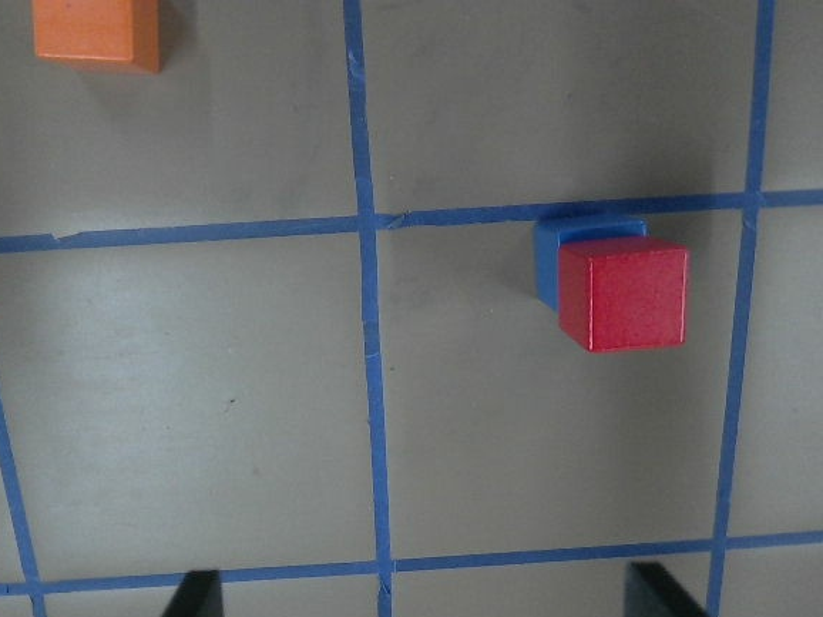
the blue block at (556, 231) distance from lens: 36.5 cm.
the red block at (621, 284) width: 6.2 cm.
